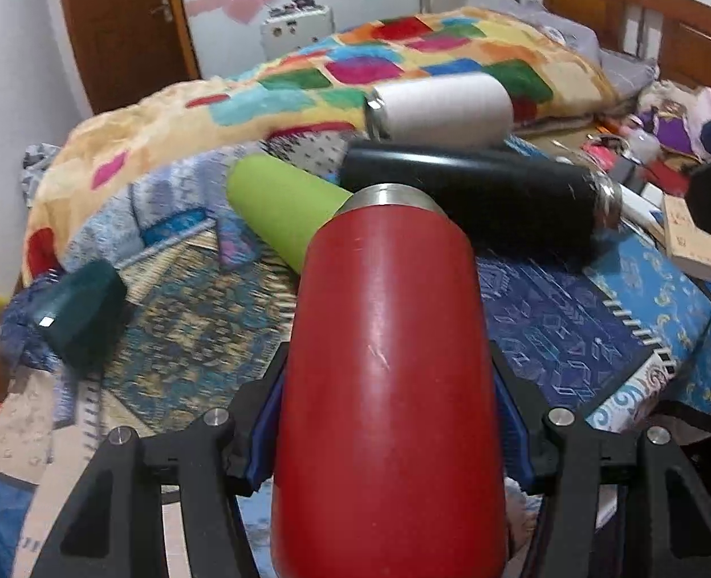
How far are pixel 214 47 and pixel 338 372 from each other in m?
2.148

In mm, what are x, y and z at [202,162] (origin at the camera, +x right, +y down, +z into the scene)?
(-227, -177, 454)

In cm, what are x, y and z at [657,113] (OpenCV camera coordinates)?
(82.8, -47.0, 60.2)

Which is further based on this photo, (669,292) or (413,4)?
(413,4)

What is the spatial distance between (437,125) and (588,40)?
1.051m

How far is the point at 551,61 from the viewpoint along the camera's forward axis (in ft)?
2.250

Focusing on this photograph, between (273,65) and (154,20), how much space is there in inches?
74.37

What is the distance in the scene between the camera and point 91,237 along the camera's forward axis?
0.441 m

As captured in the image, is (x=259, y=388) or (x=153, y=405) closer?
(x=259, y=388)

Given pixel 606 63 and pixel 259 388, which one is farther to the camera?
pixel 606 63

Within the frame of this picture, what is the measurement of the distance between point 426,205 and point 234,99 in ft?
1.933

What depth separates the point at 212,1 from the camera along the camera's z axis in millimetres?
1324

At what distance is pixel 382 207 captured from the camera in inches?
4.36

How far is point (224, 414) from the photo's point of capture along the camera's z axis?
0.078m

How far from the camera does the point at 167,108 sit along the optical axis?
62.8cm

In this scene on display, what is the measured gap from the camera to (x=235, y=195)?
0.268 meters

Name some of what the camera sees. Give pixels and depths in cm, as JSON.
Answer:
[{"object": "red flask cup", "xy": [389, 404], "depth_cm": 7.5}, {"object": "lime green cup", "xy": [287, 205], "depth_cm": 21.7}, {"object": "white cup", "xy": [440, 111], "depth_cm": 27.4}]

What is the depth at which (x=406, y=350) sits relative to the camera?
0.270 ft
